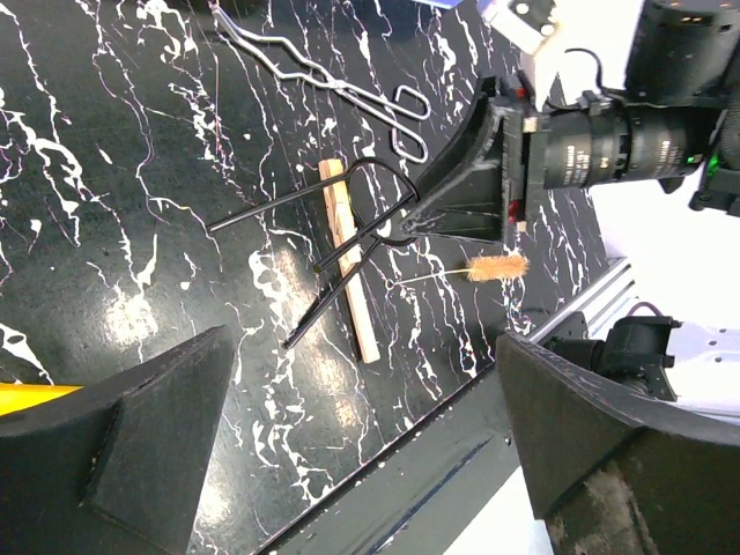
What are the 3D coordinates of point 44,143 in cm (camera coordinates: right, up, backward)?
(-19.5, 8.2, -26.5)

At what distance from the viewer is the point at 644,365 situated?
0.449 m

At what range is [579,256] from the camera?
662 millimetres

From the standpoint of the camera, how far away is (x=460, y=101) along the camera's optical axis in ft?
1.703

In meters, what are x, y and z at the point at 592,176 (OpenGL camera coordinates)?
(0.148, 0.071, -0.300)

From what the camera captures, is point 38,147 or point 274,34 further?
point 274,34

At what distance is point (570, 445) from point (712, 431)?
3.2 cm

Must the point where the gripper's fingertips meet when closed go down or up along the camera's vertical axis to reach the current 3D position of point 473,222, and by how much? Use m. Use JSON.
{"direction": "up", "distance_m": 0.063}

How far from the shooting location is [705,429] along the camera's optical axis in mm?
70

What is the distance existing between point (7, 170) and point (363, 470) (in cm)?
33.0

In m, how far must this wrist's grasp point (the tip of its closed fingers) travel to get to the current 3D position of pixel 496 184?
0.199

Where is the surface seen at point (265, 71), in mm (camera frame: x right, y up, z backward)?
(-86, 171, -363)

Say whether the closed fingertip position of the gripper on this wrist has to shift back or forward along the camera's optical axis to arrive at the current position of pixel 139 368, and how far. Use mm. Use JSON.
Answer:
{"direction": "back", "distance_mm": 46}

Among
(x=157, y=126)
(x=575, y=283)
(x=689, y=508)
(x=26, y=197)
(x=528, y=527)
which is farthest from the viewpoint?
(x=575, y=283)

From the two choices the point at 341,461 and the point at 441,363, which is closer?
the point at 341,461

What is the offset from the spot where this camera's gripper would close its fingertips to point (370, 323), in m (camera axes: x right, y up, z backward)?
(0.001, -0.018, -0.258)

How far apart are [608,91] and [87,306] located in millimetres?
354

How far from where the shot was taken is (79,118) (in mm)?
278

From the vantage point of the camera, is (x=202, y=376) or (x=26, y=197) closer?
(x=202, y=376)

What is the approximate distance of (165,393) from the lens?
98mm

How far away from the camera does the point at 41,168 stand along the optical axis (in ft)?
0.863

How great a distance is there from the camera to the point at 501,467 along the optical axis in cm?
49.8

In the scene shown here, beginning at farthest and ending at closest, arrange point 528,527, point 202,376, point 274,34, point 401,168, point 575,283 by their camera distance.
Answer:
point 575,283
point 528,527
point 401,168
point 274,34
point 202,376

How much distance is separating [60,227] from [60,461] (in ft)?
0.830

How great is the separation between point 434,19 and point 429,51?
0.043 metres

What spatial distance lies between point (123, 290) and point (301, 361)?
0.139m

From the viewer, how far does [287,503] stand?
340 mm
